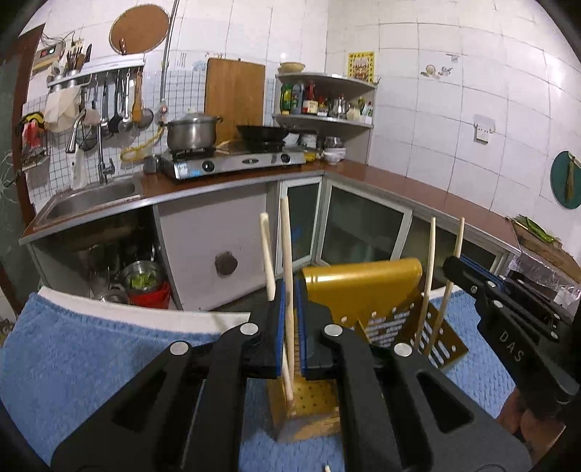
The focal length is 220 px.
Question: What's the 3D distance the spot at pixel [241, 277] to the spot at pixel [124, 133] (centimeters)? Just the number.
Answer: 106.9

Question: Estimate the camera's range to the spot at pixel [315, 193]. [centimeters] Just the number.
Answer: 127.6

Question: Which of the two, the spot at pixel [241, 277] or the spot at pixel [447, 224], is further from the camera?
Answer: spot at pixel [241, 277]

